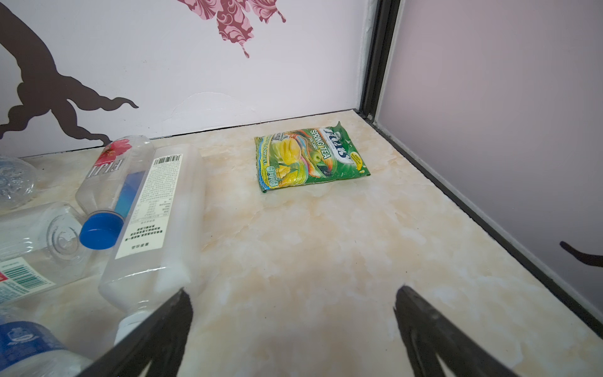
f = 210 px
Which object is farther from the gripper's fingertips in 3D space, the blue-labelled bottle @ 105,195 or the white-capped bottle @ 153,261?
[a] the white-capped bottle
[b] the blue-labelled bottle
[b]
Relative to where the barcode @ 174,157 is, is the white-capped bottle @ 153,261 closer to the lens or farther from it?
[a] farther
[b] closer
[b]
Should the gripper translate right or left in the image frame to increase separation from the barcode @ 174,157?
[a] left
[b] right
[b]
